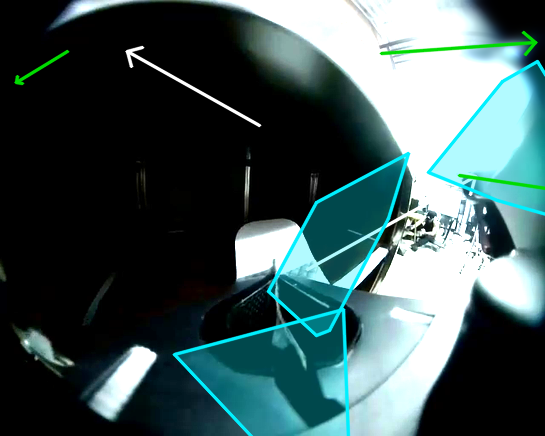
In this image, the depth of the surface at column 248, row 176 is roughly 18.1 inches.
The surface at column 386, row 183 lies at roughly 14.5 inches from the camera.
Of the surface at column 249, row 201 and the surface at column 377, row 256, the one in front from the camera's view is the surface at column 377, row 256.
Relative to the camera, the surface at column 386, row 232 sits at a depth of 14.7 inches.
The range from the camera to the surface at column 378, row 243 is 15.0 inches.
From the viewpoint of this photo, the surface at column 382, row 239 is 15.0 inches away.
